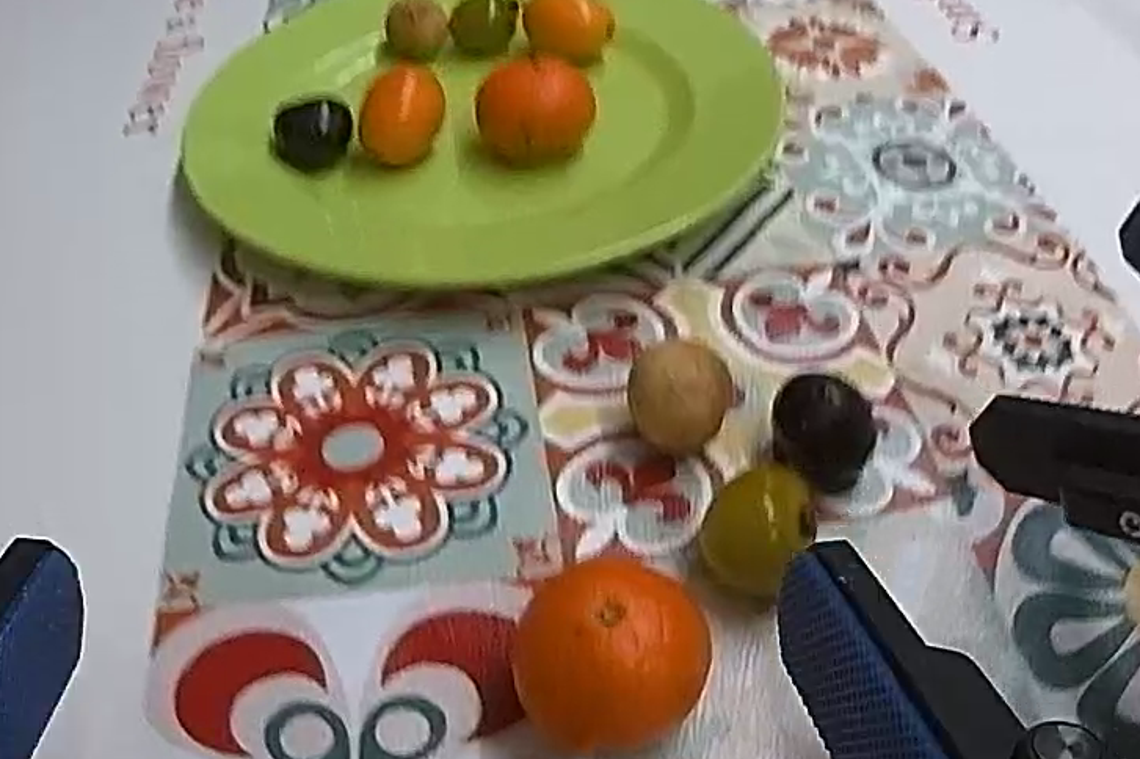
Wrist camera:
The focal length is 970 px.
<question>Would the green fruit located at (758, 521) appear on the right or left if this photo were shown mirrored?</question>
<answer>left</answer>
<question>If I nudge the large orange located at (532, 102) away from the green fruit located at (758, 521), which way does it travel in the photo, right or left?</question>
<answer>left</answer>
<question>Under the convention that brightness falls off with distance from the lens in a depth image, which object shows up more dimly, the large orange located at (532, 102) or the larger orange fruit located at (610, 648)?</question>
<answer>the large orange</answer>
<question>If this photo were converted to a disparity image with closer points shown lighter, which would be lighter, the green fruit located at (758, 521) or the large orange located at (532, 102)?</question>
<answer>the green fruit</answer>
